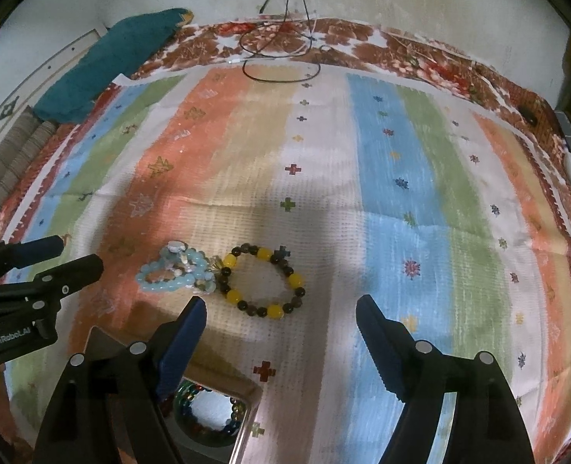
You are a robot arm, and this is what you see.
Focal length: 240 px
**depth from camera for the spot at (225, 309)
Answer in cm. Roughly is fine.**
21 centimetres

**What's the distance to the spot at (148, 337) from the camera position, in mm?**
191 millimetres

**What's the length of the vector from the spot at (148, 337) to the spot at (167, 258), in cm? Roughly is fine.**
9 centimetres

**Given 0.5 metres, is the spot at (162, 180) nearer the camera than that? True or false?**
true

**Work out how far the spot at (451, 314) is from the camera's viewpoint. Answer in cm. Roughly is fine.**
20 centimetres

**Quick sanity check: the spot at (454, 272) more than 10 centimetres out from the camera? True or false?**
true

